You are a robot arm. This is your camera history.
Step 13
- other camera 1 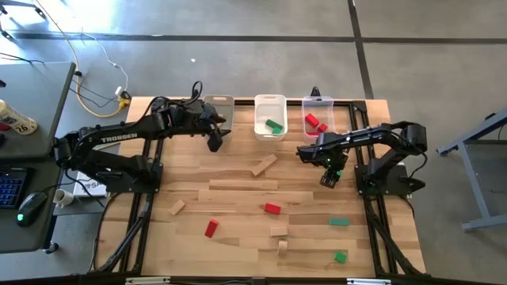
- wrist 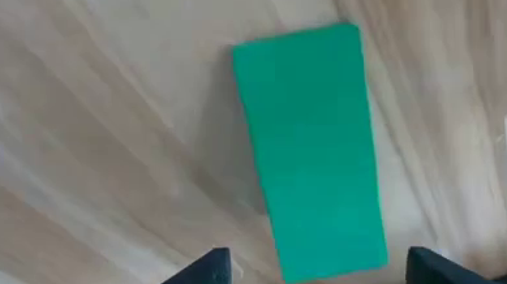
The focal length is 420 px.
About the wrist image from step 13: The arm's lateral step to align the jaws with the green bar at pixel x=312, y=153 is 0.003 meters left.
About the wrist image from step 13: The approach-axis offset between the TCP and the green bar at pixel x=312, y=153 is 0.007 meters.
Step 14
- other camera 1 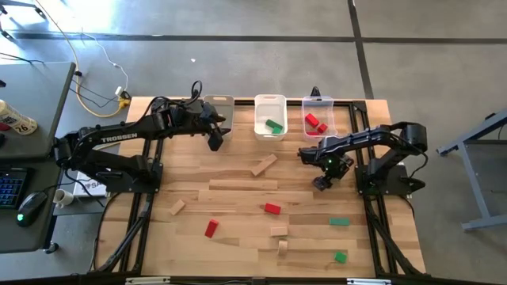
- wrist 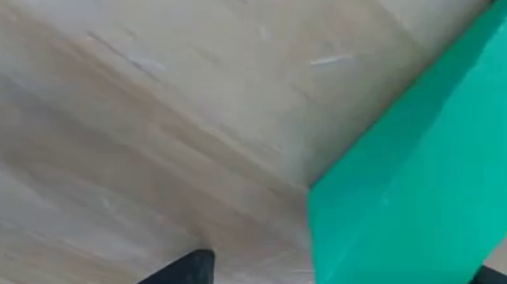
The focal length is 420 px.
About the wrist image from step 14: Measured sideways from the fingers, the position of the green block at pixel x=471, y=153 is 0.021 meters right.
